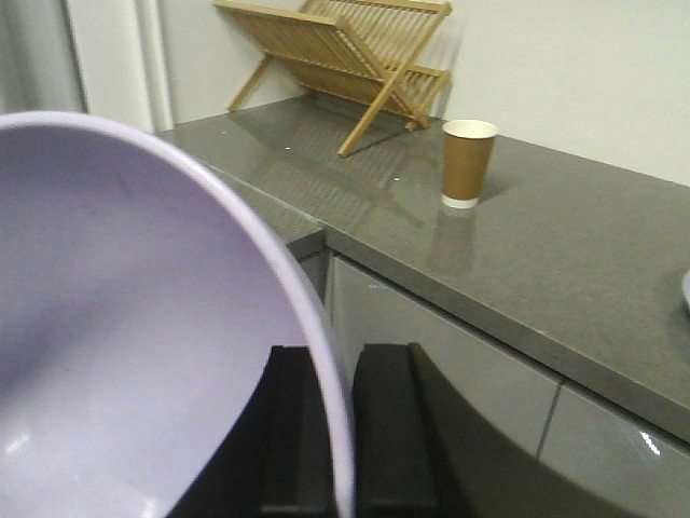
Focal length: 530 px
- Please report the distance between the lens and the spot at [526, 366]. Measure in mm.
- 677mm
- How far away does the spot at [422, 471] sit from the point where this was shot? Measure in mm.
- 79mm
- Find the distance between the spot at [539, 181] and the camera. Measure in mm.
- 1020mm
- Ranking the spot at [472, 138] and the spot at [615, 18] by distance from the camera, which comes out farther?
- the spot at [615, 18]
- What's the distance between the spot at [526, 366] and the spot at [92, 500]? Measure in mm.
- 607mm
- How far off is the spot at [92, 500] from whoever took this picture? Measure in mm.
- 156mm
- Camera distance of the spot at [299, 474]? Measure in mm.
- 79mm
